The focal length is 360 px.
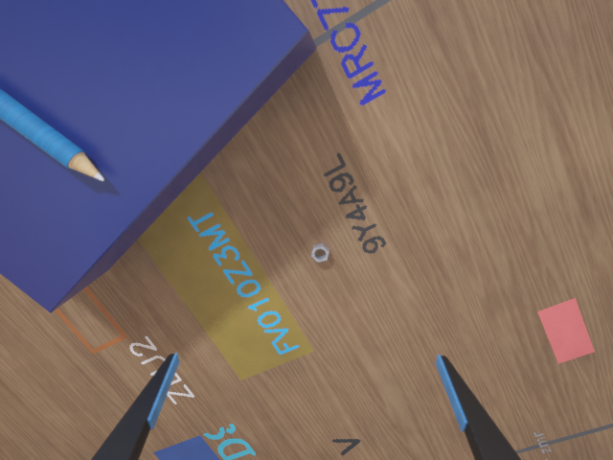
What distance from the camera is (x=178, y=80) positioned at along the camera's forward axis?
141 mm

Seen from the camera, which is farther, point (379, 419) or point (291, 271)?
point (379, 419)

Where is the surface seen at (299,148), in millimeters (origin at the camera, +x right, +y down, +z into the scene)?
(-4, -45, 197)

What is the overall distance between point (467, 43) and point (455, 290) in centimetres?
13.6

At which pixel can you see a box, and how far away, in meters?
(124, 119), 0.148 meters

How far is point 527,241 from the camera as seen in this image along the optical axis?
20.4 cm

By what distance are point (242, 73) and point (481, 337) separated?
20.9 cm

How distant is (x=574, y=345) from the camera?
22.5 cm

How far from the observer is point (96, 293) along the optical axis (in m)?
0.241

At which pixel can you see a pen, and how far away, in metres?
(45,136), 0.144 metres

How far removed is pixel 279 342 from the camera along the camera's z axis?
24.3 centimetres

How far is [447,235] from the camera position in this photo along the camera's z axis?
0.207 m

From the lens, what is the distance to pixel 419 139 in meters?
0.190

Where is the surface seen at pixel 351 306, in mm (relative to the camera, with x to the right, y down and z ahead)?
(28, 49, 228)

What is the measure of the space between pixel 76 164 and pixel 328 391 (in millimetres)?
209

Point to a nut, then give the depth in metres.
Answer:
(316,256), 0.215 metres

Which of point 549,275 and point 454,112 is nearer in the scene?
point 454,112

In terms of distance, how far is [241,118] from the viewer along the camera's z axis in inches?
6.65

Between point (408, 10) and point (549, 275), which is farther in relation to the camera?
point (549, 275)

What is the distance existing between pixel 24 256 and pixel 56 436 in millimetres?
208
